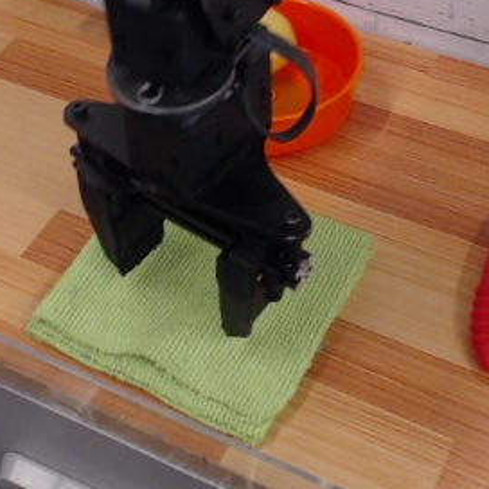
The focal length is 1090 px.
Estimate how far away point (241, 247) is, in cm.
36.3
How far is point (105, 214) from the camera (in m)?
0.399
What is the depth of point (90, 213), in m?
0.406
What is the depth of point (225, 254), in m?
0.366
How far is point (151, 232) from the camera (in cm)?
43.1
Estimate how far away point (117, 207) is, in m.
0.402
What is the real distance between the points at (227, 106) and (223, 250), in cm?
5.0
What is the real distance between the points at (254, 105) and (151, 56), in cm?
5.4
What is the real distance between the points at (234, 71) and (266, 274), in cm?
7.3
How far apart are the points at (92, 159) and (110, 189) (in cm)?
1.3
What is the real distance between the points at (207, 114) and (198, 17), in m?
0.039
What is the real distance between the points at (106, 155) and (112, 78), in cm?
6.1
